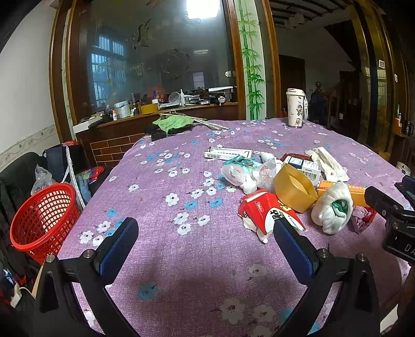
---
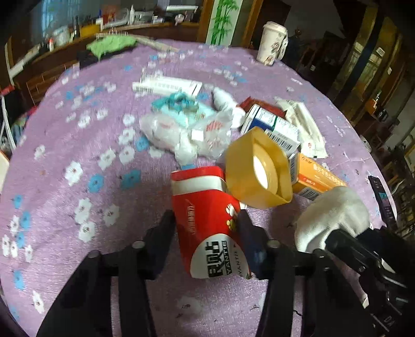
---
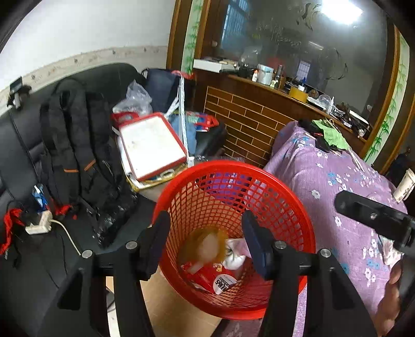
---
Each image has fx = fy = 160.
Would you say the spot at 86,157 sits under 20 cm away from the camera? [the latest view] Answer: no
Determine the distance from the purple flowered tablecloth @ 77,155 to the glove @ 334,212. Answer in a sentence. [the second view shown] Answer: I'd say 26.1 cm.
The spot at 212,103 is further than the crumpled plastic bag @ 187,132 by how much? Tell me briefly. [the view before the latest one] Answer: Approximately 9.1 cm.
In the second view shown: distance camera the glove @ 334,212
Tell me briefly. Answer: Somewhere near 8.4 cm.
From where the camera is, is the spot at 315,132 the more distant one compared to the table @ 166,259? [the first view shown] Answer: yes
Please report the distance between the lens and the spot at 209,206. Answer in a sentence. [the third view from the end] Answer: It's 24.3 cm away.
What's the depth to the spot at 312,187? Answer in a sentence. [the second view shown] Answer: It's about 15.1 cm away.
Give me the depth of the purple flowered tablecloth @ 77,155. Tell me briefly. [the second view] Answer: 14.7 cm or so.
